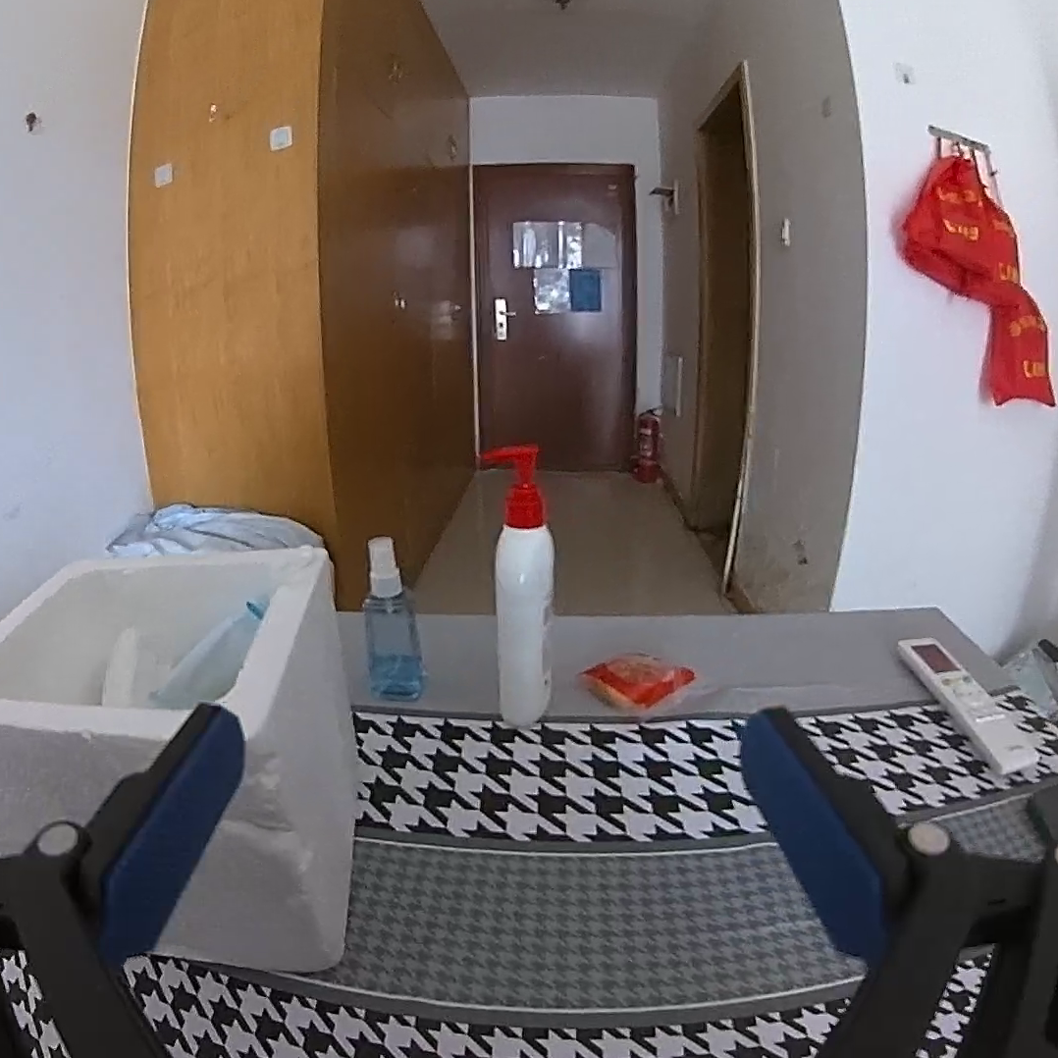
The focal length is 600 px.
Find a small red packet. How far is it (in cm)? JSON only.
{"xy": [634, 682], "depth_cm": 43.6}
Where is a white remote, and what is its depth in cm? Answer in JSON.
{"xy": [978, 713], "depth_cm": 34.5}
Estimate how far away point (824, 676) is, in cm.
45.4
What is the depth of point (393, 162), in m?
1.771
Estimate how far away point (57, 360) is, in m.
1.109
